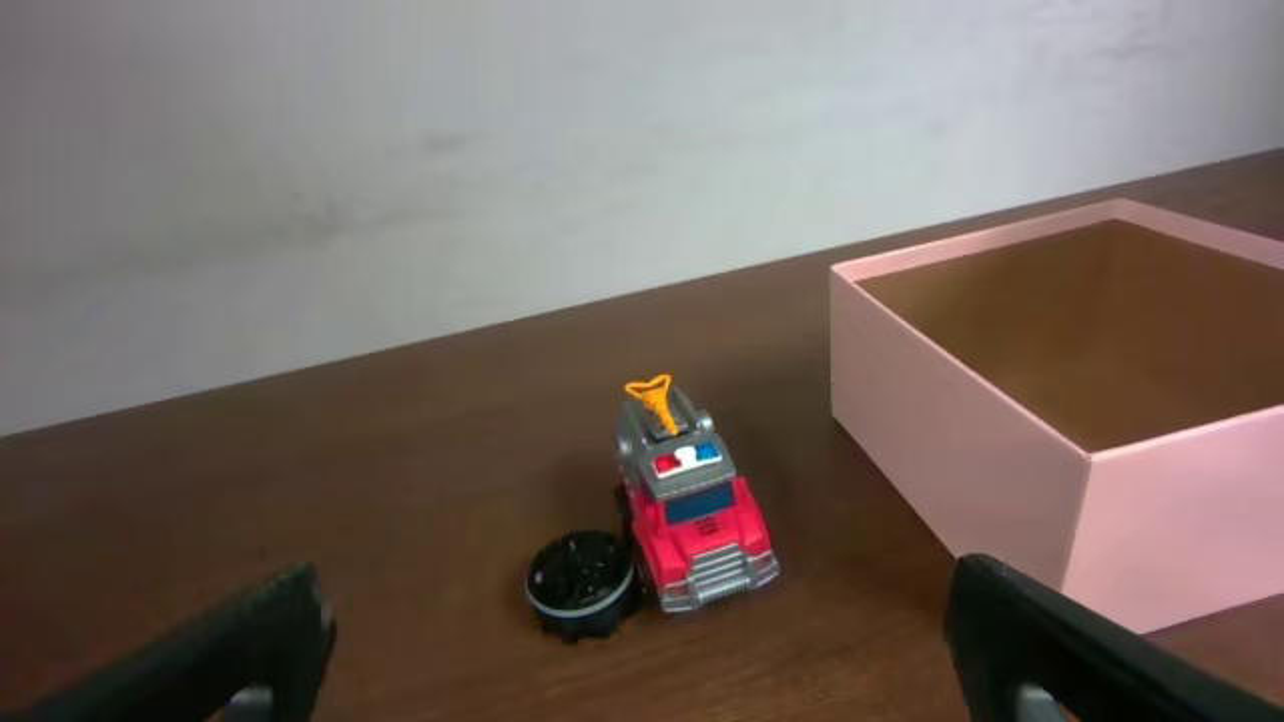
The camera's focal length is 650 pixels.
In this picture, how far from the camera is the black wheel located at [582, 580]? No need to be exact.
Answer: About 30 cm
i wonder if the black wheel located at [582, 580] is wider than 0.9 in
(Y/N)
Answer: Y
